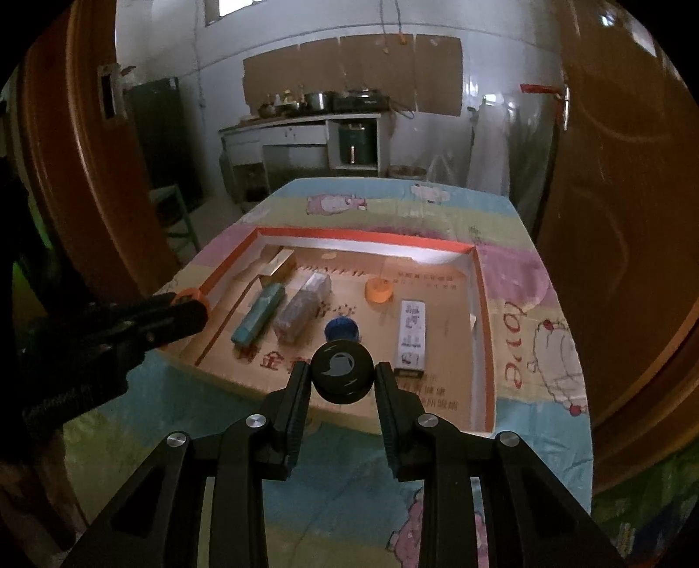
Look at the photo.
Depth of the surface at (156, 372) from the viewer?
Relative to the camera, the surface at (156, 372) sits at a depth of 9.0 in.

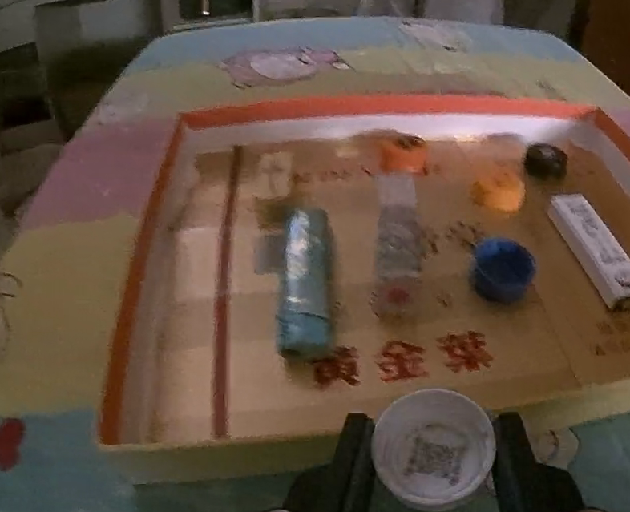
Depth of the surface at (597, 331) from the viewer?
Relative to the camera, the surface at (597, 331) sits at a depth of 7.9 in.

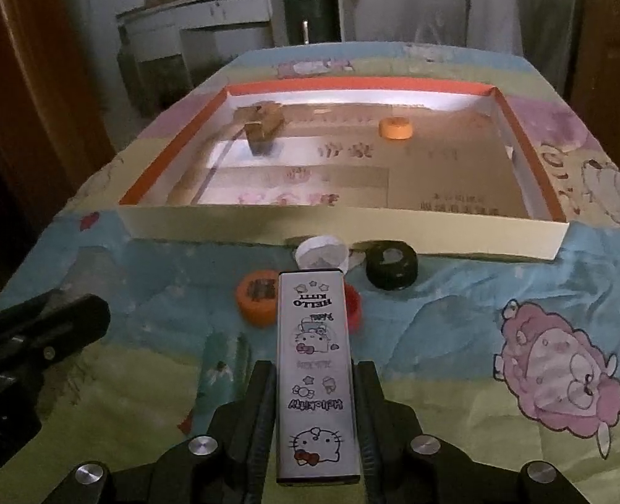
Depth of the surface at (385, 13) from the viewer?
Relative to the camera, the surface at (385, 13) sits at a depth of 69.5 in.

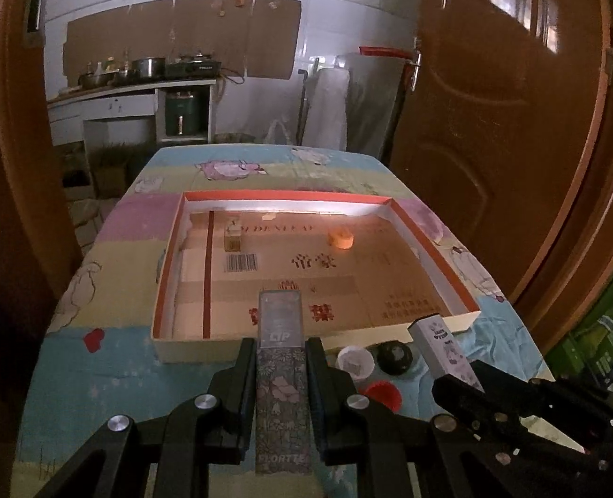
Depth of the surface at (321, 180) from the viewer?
Relative to the camera, the surface at (321, 180) sits at a depth of 20.4 in.

